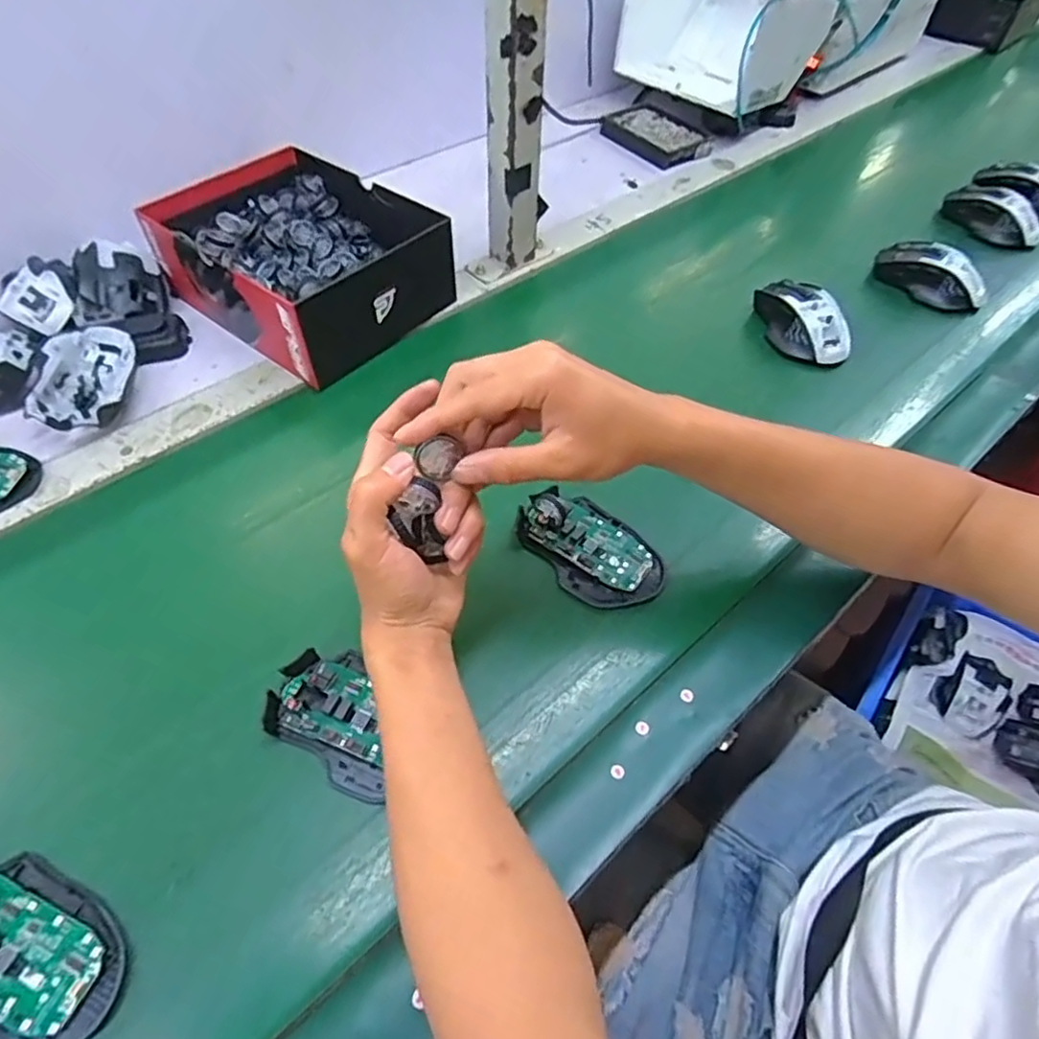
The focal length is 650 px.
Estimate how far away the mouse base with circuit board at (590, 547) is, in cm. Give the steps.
Endpoints: (519, 505), (655, 598)
True span ≈ 12.1 cm
Span in the image = √((655 - 519)² + (598 - 505)²) = 165 px
Distance = focal length × true span / span in the image = 650 × 12.1 / 165 = 47.7 cm
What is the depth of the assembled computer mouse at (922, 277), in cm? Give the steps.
Endpoints: (875, 256), (985, 300)
True span ≈ 12.7 cm
Span in the image = √((985 - 875)² + (300 - 256)²) = 118 px
Distance = focal length × true span / span in the image = 650 × 12.7 / 118 = 70.0 cm
